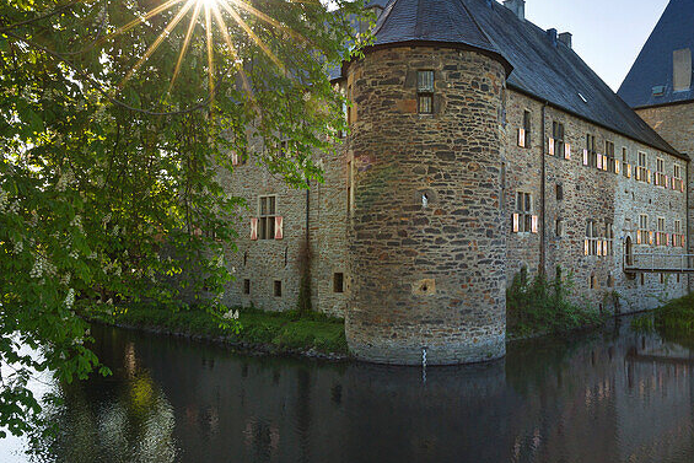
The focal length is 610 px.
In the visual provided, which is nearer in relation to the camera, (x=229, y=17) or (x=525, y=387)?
(x=229, y=17)

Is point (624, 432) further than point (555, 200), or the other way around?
point (555, 200)

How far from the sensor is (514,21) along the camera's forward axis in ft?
81.0

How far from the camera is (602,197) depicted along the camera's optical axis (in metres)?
21.9

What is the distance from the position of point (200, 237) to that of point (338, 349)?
10365mm

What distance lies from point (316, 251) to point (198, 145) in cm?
1413

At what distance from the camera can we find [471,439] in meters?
8.10

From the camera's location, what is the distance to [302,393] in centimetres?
1130

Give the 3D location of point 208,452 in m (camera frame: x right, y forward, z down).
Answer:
(-1.70, 7.95, 2.80)

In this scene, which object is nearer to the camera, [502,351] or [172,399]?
[172,399]

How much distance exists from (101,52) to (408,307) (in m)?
9.90

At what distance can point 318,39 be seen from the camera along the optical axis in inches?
220

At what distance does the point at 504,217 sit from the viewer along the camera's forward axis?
646 inches

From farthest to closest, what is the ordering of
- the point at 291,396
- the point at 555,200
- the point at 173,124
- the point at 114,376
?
the point at 555,200 > the point at 114,376 > the point at 291,396 > the point at 173,124

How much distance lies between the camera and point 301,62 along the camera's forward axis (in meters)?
5.55

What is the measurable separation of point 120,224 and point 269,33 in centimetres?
198

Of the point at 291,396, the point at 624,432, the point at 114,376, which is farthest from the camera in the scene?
the point at 114,376

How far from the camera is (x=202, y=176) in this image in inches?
198

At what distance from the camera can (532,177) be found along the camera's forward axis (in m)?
18.7

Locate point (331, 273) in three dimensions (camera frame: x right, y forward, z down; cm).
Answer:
(-38, 1831, 125)

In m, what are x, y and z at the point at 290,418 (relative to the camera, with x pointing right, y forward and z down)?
(-0.83, 9.55, 2.89)

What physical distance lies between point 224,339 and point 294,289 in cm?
266

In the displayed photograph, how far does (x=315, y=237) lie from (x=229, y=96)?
45.0 feet
